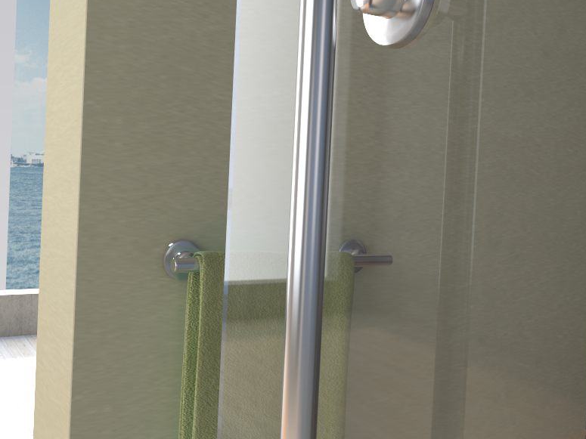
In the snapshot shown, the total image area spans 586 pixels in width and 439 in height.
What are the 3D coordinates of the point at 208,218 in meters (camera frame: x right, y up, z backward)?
(-0.10, 0.00, -0.78)

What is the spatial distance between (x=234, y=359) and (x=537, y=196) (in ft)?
0.86

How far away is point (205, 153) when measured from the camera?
0.78 metres

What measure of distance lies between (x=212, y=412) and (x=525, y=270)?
558 millimetres

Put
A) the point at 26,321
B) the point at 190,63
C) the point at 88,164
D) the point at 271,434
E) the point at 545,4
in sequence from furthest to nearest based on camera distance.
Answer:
the point at 26,321
the point at 190,63
the point at 88,164
the point at 271,434
the point at 545,4

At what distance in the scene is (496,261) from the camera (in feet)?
0.82

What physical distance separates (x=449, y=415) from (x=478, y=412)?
16 millimetres

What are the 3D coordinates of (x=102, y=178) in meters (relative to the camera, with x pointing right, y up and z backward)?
(-0.20, 0.04, -0.72)

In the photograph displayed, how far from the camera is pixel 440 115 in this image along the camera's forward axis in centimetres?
28

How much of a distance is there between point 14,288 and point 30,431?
109ft

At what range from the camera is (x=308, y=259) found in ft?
0.90

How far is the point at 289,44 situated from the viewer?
384 millimetres

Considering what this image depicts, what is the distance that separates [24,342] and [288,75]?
13.6 feet

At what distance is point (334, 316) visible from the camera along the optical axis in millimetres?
342

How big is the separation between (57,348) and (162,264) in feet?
0.52

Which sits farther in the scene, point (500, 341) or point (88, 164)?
point (88, 164)

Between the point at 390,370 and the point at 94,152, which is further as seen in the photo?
the point at 94,152

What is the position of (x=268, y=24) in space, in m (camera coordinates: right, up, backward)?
(-0.02, 0.12, -0.41)

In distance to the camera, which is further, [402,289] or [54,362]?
[54,362]

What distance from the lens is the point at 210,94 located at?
77 centimetres

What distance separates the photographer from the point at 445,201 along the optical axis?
0.27 meters

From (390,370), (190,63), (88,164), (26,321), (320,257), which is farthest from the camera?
(26,321)

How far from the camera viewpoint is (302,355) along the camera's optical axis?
28 cm
